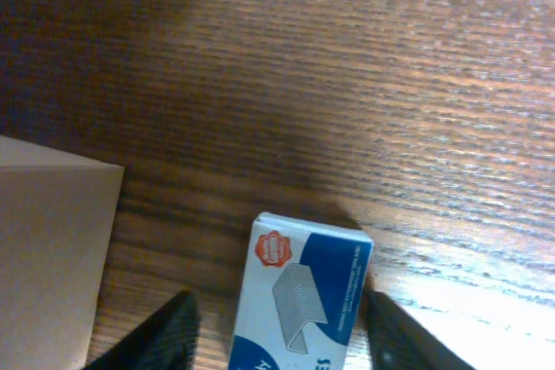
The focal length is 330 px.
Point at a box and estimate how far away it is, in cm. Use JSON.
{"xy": [307, 256], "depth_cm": 8.3}
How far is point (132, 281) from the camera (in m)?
0.105
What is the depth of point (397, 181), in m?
0.095
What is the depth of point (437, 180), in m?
0.094
